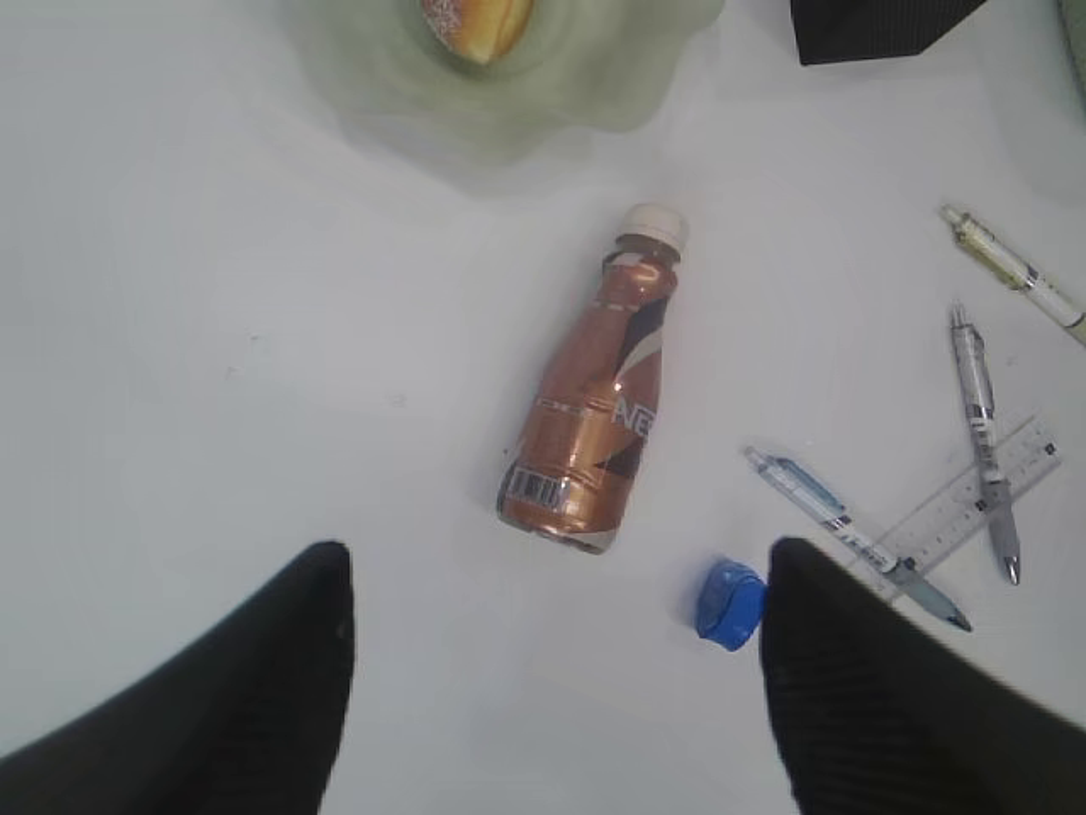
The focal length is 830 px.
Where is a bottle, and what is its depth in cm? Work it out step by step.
Pixel: (567, 483)
Endpoints: (548, 536), (667, 209)
Span in pixels = √((667 - 548)² + (536 - 209)²) = 348 px
True span ≈ 16.2 cm
Distance from the camera = focal length × true span / span in pixels = 830 × 16.2 / 348 = 38.6 cm
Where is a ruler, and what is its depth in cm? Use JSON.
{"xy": [947, 518], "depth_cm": 43.6}
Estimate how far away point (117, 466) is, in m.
0.391
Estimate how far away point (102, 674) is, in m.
0.383
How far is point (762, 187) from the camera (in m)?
0.444
